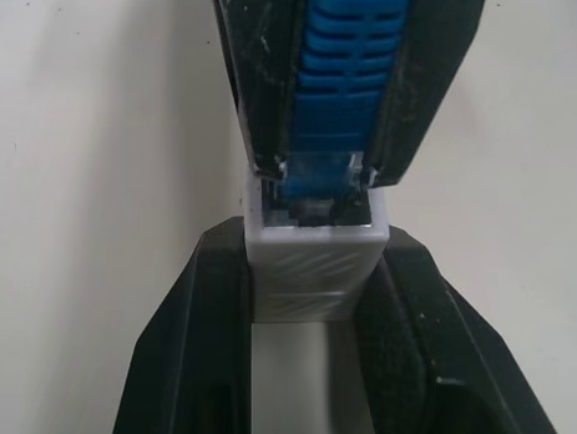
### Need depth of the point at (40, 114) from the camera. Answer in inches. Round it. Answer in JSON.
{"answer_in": 5}

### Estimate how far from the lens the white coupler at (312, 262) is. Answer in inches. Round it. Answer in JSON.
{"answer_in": 3}

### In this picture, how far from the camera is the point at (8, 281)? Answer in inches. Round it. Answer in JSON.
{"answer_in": 4}

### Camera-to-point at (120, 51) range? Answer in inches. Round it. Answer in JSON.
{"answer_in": 5}

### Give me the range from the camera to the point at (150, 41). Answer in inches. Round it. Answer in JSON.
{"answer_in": 5}

